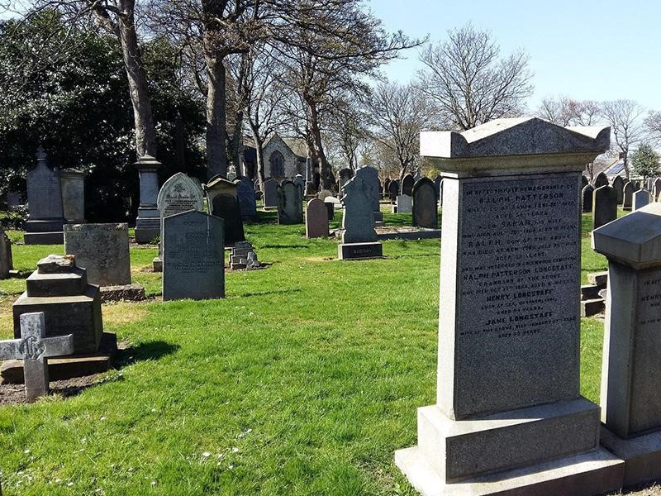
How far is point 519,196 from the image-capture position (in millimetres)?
3377

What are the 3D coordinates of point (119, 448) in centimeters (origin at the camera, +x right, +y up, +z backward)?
(-151, -144, -412)

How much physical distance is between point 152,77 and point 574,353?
77.5ft

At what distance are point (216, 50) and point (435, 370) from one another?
45.4 ft

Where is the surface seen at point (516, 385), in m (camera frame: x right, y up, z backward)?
(1.17, -0.86, -3.55)

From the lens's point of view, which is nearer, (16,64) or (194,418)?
(194,418)

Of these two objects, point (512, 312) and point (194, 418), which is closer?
point (512, 312)

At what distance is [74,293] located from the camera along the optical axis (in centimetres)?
600

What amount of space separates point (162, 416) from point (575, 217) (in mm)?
3452

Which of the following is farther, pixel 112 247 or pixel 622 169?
pixel 622 169

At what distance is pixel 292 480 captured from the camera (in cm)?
367

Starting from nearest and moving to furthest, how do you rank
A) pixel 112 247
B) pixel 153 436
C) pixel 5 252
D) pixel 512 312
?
1. pixel 512 312
2. pixel 153 436
3. pixel 112 247
4. pixel 5 252

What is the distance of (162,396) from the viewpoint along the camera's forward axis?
16.3 ft

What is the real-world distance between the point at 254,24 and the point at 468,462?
1501 cm

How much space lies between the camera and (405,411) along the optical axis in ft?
15.0

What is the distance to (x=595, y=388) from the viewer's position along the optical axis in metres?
4.83

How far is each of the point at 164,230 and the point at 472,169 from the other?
21.6 ft

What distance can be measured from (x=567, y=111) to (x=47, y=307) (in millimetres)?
74214

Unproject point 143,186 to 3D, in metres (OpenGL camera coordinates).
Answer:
(-5.96, 1.96, -18.26)

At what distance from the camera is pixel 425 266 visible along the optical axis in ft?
40.3

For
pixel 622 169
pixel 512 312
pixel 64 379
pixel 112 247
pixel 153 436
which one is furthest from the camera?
pixel 622 169

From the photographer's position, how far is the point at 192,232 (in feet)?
29.2

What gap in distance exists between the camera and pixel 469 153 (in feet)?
10.3
